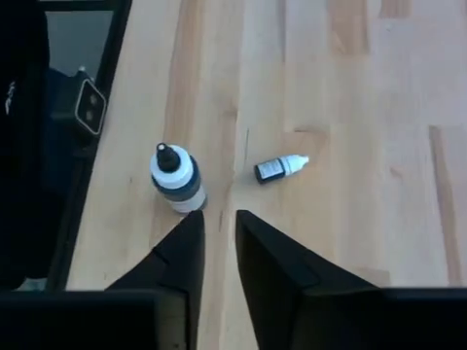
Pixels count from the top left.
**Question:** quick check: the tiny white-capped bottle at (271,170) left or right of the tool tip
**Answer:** Right, as far as I can tell.

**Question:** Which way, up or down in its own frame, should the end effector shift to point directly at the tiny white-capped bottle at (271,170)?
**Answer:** Shift down.

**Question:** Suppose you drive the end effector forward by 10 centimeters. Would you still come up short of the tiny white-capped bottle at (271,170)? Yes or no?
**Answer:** Yes

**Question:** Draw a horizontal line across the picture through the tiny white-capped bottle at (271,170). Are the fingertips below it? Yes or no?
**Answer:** Yes.

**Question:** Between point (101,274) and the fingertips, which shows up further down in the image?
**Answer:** Point (101,274) is further down in the image.

